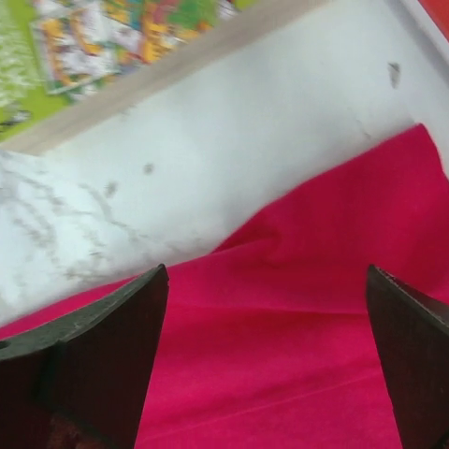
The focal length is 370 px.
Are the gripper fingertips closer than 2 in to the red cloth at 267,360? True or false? false
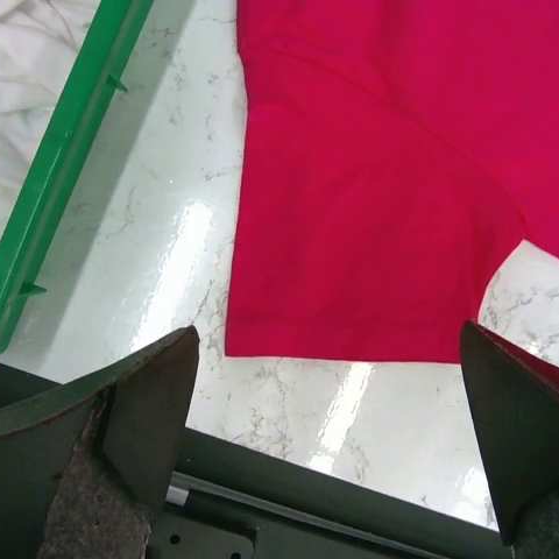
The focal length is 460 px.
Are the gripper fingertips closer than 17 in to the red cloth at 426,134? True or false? true
